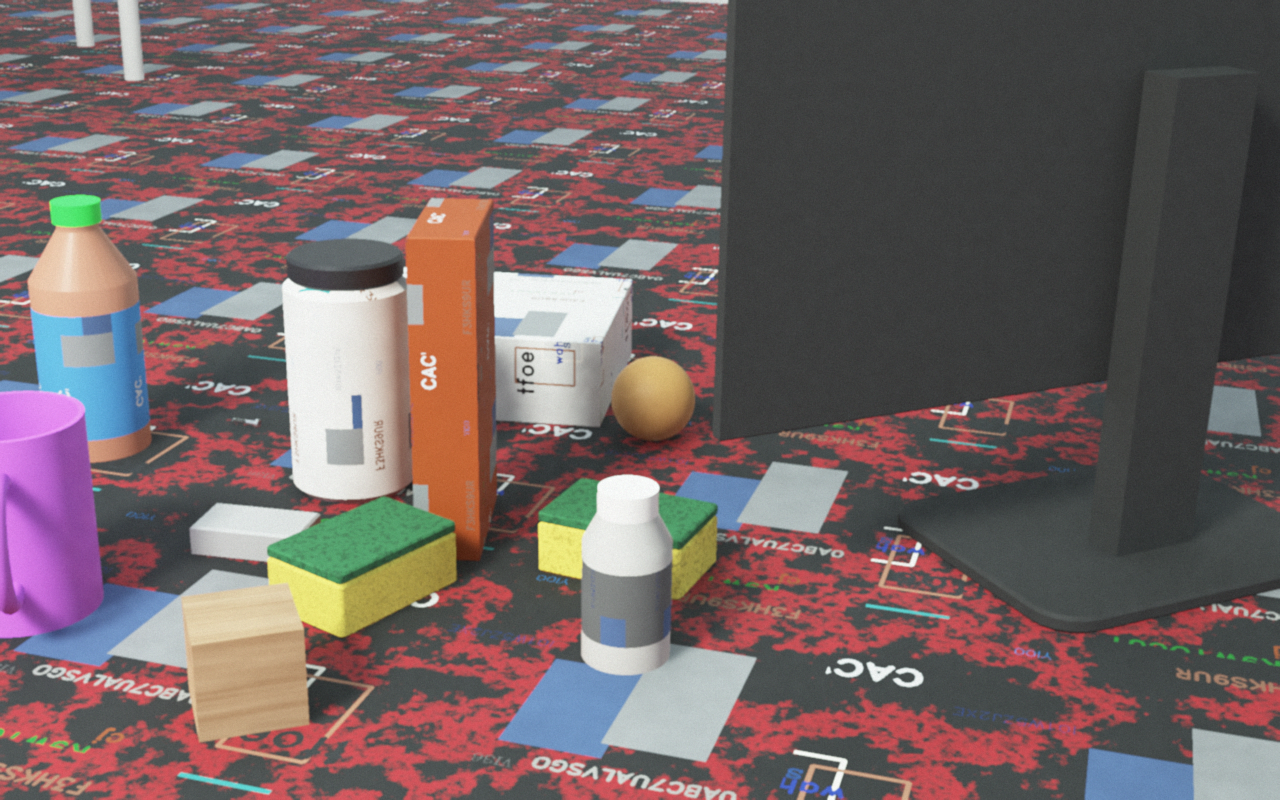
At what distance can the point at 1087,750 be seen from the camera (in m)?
0.76

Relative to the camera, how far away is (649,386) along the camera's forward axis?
1.09m

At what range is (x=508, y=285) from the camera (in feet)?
4.09

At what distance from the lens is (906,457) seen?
3.603 ft

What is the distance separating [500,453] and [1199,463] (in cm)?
43.9

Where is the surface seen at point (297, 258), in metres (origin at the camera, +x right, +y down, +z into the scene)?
(-0.202, -0.083, 0.972)

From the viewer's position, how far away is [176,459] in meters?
1.07

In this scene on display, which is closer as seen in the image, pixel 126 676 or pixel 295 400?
pixel 126 676

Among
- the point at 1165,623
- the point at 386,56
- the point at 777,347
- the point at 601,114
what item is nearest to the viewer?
the point at 777,347

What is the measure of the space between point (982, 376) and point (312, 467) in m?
0.40

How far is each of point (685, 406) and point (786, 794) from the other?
41.1 centimetres

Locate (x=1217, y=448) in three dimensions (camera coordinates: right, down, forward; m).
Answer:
(0.394, 0.033, 1.124)

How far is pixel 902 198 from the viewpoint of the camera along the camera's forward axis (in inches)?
32.49

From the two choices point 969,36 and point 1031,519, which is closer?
point 969,36

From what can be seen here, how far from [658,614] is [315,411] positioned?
0.930 ft

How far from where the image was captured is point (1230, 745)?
0.77 metres

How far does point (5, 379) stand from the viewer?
1.21 meters
